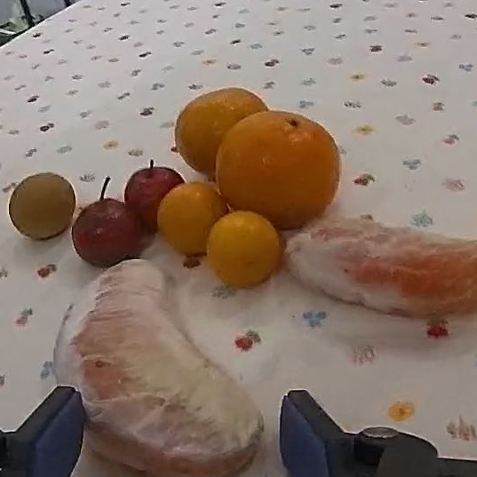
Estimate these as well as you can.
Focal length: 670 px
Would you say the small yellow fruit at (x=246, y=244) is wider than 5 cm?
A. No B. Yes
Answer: A.
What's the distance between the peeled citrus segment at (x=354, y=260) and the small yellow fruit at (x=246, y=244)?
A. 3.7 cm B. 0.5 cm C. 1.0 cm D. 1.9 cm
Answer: A.
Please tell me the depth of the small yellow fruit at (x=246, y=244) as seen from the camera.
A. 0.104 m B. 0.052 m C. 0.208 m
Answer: C.
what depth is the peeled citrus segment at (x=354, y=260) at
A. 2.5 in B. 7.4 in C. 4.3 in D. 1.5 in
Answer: B.
